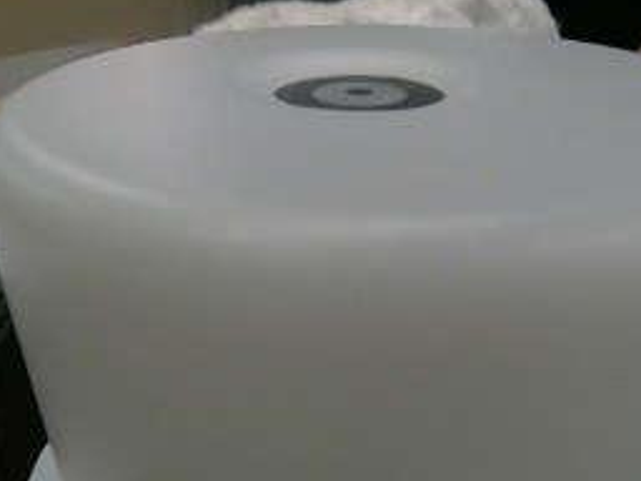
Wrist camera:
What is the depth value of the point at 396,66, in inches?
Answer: 2.9
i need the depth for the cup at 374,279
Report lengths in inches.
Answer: 1.7
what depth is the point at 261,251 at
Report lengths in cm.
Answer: 4.3
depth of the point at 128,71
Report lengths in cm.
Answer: 6.8
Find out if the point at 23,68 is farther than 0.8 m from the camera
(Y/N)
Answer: Y
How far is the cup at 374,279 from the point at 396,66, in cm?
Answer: 4.2
